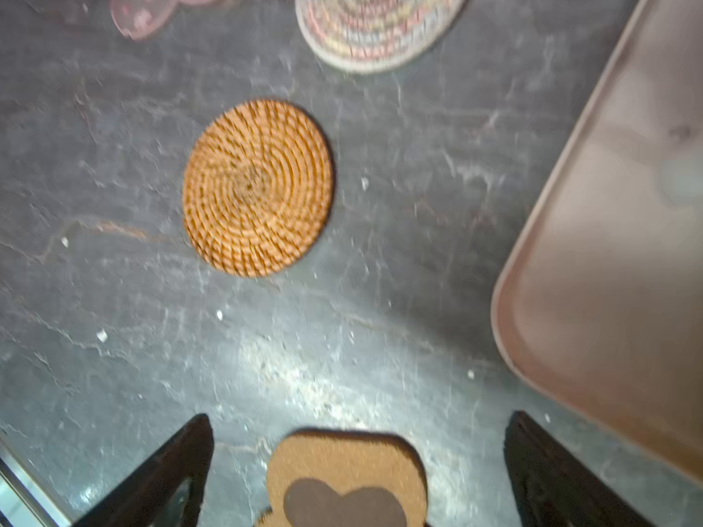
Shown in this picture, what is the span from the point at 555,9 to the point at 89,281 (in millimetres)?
342

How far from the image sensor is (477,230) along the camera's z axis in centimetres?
16.7

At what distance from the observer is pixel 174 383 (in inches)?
8.46

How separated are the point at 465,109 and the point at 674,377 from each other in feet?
0.498

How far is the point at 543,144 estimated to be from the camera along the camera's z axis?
160 mm

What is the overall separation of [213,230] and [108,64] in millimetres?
168

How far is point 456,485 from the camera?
0.543 ft

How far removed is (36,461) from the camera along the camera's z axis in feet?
0.808

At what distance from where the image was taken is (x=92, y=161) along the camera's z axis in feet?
0.807

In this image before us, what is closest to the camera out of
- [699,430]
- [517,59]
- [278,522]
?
[699,430]

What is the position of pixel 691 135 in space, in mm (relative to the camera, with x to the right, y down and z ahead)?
(154, -54, 140)

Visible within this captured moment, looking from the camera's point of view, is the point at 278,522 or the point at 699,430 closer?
the point at 699,430

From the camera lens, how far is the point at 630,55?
145 mm

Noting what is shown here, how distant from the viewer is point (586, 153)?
0.150 metres

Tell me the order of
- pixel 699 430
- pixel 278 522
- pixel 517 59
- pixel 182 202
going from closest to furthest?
pixel 699 430
pixel 517 59
pixel 278 522
pixel 182 202

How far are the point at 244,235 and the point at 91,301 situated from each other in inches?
5.46

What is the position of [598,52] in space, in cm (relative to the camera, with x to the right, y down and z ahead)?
(12.3, -9.9, 15.4)

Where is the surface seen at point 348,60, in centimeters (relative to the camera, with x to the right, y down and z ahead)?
(-0.2, -11.3, 18.5)

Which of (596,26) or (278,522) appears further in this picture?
(278,522)

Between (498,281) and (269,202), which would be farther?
(269,202)

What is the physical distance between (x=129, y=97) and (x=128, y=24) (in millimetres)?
55

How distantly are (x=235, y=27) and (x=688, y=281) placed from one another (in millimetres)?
290

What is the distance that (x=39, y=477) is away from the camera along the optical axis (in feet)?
0.802
